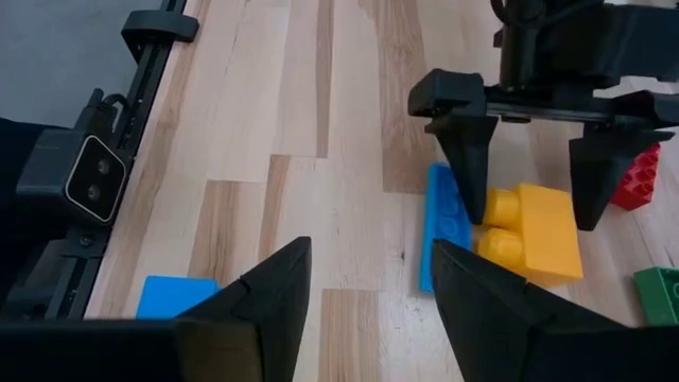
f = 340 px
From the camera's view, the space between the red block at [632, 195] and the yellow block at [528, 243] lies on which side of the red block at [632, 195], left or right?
Left.
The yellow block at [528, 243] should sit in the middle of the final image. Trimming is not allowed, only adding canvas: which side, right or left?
Right.
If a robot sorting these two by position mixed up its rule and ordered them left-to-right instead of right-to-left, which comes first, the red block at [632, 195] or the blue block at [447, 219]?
The blue block.
